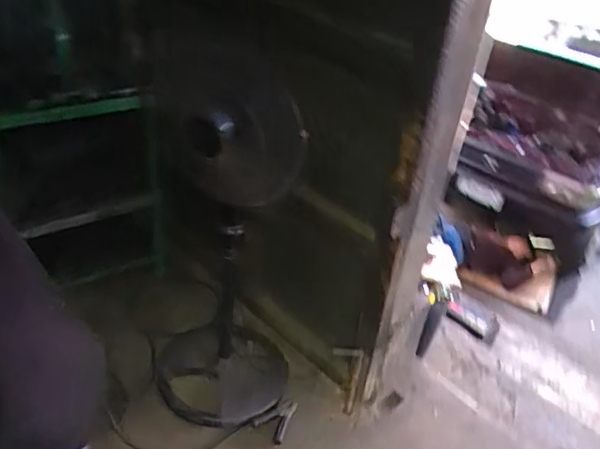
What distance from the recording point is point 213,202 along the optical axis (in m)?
1.352

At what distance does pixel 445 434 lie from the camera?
175.0 cm

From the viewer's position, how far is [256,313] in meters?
2.083

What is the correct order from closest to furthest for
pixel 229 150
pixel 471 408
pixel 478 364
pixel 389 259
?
1. pixel 229 150
2. pixel 389 259
3. pixel 471 408
4. pixel 478 364

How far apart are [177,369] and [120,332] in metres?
0.245

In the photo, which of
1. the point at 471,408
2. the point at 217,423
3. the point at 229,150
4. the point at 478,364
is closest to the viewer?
the point at 229,150

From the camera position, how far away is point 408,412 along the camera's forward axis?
1817 millimetres

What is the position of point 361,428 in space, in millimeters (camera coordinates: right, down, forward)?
(203, 672, 1797)

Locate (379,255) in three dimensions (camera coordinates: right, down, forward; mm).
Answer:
(217, 84, 1487)

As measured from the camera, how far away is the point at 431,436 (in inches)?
69.29

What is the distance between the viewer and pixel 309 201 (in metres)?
1.563

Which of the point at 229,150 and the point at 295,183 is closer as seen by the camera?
the point at 229,150

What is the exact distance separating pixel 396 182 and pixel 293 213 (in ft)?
1.283

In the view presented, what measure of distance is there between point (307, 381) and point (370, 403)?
235 mm

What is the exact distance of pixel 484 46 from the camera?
4.282ft

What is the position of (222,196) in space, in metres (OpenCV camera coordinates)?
(-0.187, -0.068, 1.311)

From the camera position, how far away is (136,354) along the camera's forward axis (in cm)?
186.3

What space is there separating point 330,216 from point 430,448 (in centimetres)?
80.4

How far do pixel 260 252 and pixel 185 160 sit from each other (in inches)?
20.53

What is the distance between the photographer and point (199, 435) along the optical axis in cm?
164.6

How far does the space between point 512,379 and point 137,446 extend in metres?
1.573

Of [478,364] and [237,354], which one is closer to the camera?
[237,354]

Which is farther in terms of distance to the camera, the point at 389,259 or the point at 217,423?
the point at 217,423
